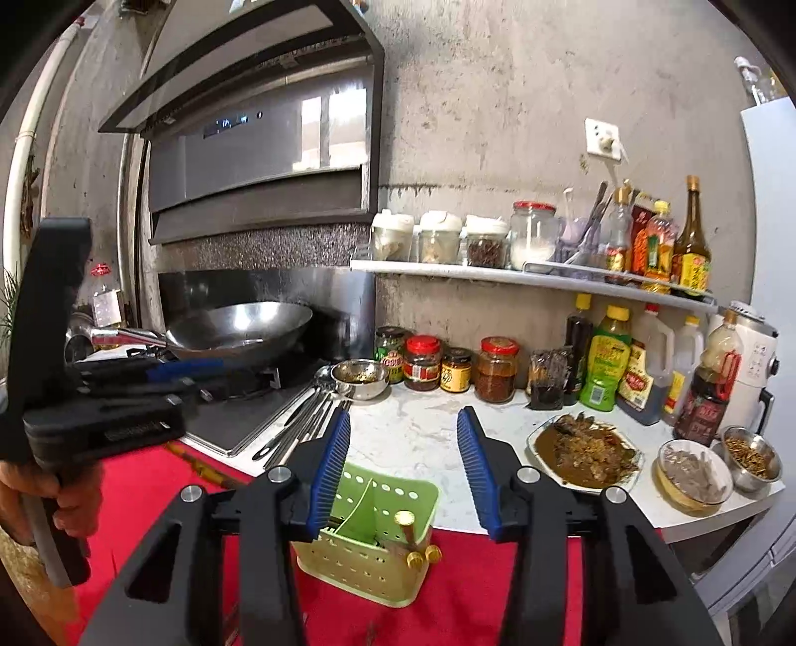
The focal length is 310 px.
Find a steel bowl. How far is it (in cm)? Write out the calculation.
Pixel: (360, 380)
Endpoints: (333, 379), (387, 379)
Size in pixels = 387 - 333 = 54 px
Real size ≈ 11.6 cm
Depth = focal length · real size / size in pixels = 310 · 11.6 / 54 = 66.6 cm
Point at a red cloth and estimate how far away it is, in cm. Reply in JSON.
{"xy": [471, 573], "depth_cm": 26.8}
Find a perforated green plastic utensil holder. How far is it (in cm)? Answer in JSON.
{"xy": [347, 557], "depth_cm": 21.3}
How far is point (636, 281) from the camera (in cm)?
46.0
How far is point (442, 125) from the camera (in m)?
0.556
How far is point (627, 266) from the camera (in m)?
0.470
